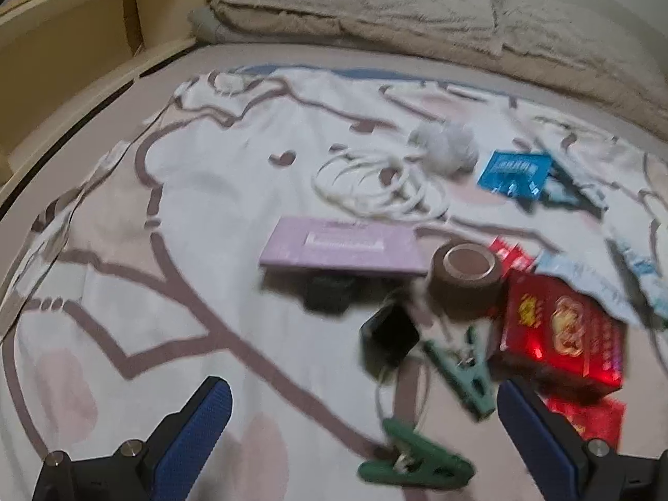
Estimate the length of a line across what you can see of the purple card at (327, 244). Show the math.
Actual span ~ 9.1 cm
Edge pixels: (268, 240), (419, 252)
Span in the image = sqrt((419 - 268)**2 + (252 - 240)**2) = 151 px
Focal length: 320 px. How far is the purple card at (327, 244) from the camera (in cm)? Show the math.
Distance = focal length * actual span / span in the image = 320 * 9.1 / 151 = 19.3 cm
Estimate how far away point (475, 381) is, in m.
0.156
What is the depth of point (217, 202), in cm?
22.7
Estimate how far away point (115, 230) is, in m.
0.194
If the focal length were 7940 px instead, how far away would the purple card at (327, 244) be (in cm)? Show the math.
Distance = focal length * actual span / span in the image = 7940 * 9.1 / 151 = 478.5 cm
